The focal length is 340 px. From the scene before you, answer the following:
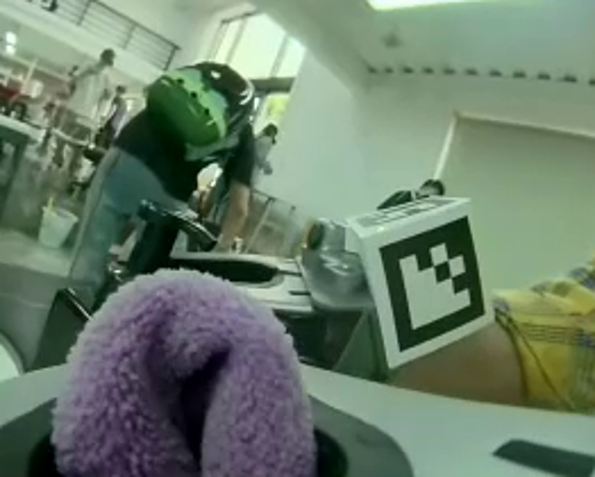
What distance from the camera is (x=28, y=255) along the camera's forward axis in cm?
176.3

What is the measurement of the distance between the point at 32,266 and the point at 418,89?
4177mm

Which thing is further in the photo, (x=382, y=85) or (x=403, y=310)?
(x=382, y=85)

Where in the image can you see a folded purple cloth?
(189, 428)

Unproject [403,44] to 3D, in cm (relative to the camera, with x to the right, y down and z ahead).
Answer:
(119.5, -192.0, 334.2)

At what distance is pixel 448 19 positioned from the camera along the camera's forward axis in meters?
2.681

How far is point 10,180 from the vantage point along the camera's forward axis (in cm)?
169.0

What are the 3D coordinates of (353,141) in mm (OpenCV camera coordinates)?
(720, -1168, 4315)

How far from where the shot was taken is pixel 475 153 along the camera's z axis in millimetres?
3576

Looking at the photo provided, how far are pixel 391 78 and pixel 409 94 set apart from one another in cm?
33.9

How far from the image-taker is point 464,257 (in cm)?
18.2

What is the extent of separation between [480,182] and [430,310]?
12.615ft

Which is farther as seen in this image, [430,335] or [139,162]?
[139,162]

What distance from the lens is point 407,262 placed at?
6.86 inches

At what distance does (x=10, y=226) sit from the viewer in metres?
1.904

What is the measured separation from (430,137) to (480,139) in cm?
52.3

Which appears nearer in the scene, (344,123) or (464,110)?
(464,110)

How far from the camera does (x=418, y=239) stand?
176mm
